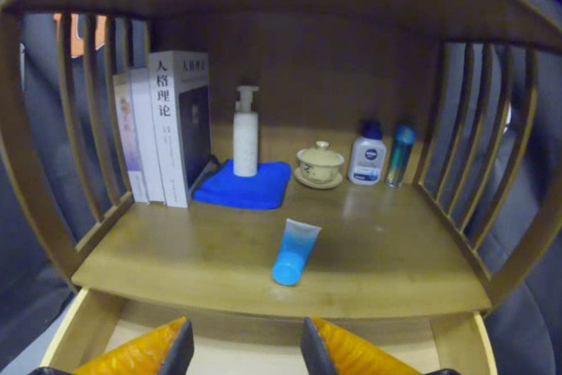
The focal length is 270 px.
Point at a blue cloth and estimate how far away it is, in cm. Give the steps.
Pixel: (243, 187)
Edges: (202, 184), (286, 185)
Apparent size = √((286 - 202)² + (185 - 184)²) = 84 px
Physical size ≈ 13.8 cm
Depth = focal length · physical size / apparent size = 270 · 13.8 / 84 = 44.4 cm
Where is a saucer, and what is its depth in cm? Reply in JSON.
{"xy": [313, 184], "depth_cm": 46.2}
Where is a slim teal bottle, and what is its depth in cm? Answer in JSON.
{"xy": [399, 153], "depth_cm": 45.9}
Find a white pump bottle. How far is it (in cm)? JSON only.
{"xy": [245, 133], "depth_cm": 45.1}
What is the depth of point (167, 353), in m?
0.10
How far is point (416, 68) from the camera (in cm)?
36.0
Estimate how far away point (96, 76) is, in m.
0.26
